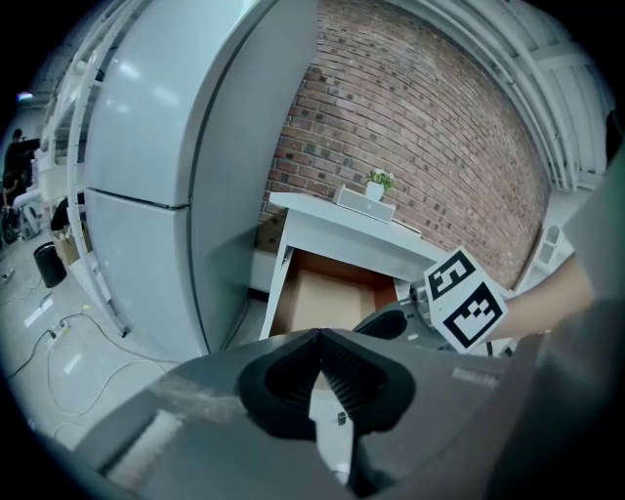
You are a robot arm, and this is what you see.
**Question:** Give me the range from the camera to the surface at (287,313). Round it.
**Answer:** 33 cm

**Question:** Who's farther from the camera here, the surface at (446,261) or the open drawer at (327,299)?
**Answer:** The open drawer at (327,299)

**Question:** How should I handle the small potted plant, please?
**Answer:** Gently, holding it by the pot.

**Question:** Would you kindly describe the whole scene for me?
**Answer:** A fisheye camera looks over a dark gripper towards a white piece of furniture and a tall, pale grey two-door unit, with a brick-patterned wall behind. An arm comes in from the right, near a white block with black square markers. On the left, cables lie on a pale floor beside a dark bin and white shelving.

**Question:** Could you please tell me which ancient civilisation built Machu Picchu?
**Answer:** The Inca civilisation.

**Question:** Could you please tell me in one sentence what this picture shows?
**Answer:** It is a wide-angle view past a dark gripper in an indoor space, with furniture against a brick-patterned wall and a person's arm reaching in from the right.

